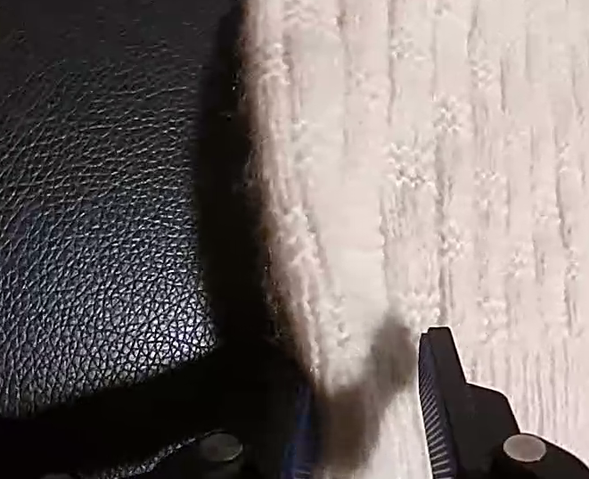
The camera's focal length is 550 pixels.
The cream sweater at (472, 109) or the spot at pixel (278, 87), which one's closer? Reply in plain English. The nearer one is the spot at pixel (278, 87).
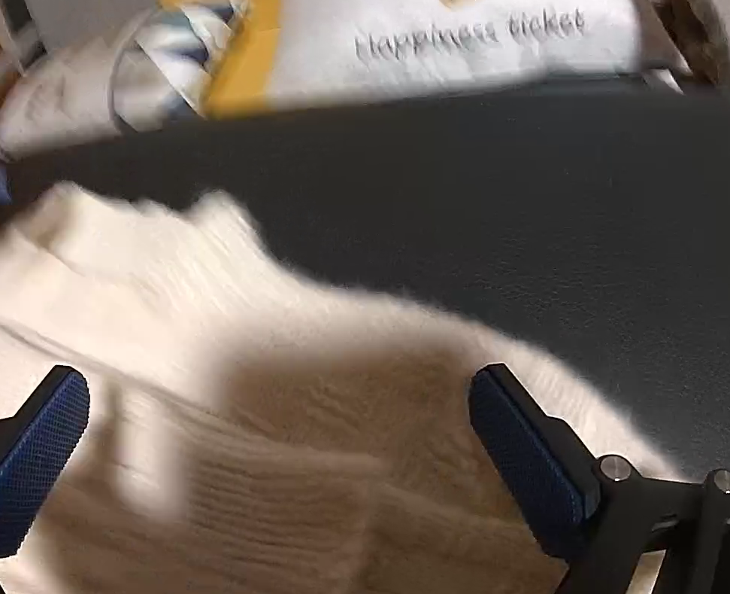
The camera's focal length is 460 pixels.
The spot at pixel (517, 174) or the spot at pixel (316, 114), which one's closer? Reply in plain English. The nearer one is the spot at pixel (517, 174).
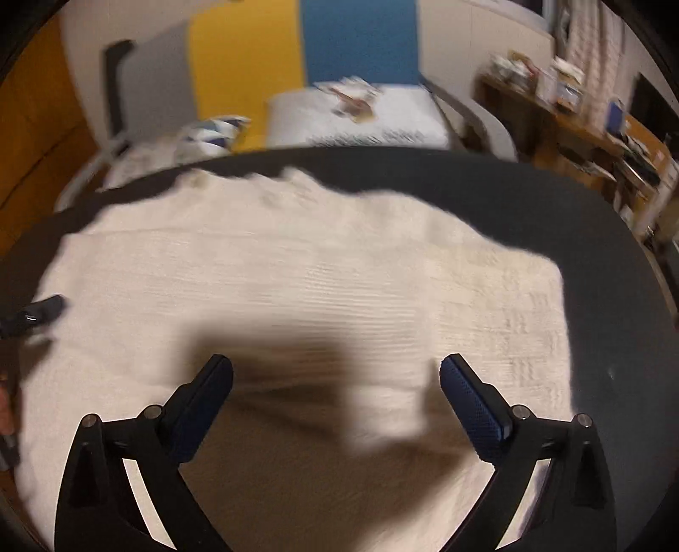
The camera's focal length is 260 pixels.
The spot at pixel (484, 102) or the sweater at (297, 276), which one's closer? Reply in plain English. The nearer one is the sweater at (297, 276).
